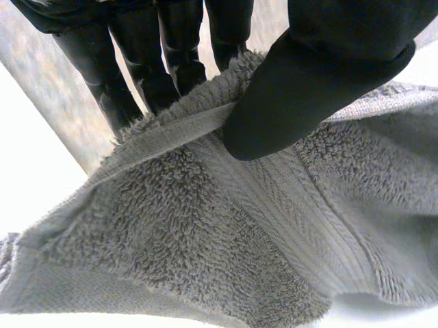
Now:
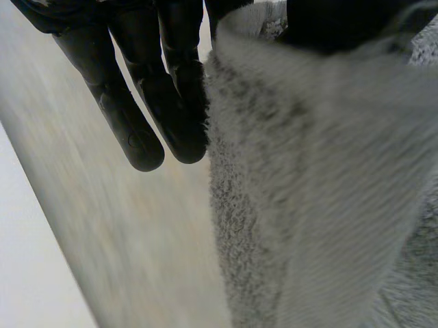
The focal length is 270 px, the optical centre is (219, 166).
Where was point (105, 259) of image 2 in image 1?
[54, 86]
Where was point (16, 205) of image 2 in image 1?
out of view
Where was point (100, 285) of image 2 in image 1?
[55, 109]
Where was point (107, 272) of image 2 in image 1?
[58, 98]
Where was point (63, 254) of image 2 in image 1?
[15, 82]
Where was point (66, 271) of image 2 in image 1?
[21, 95]
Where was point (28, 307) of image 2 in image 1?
out of view
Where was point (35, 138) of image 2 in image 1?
out of view
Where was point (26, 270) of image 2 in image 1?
out of view
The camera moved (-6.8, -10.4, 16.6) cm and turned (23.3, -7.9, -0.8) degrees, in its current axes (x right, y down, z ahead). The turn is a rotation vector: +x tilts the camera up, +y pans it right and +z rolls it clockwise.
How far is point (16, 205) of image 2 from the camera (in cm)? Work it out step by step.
Same point in image 1: out of view, so can't triangulate
Estimated depth ≈ 51.2 cm
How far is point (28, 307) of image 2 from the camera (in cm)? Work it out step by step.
Same point in image 1: out of view, so can't triangulate
Estimated depth ≈ 47.6 cm
